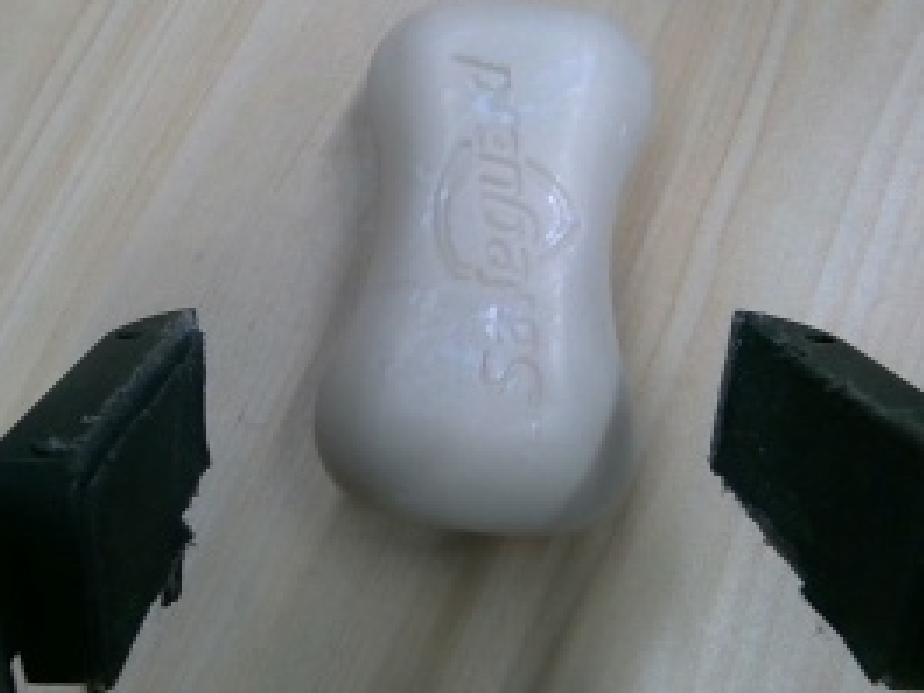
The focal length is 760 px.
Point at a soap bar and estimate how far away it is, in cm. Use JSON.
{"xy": [470, 425], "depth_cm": 11.1}
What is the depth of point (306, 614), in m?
0.137
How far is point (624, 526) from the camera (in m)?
0.136
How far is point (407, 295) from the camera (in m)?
0.117
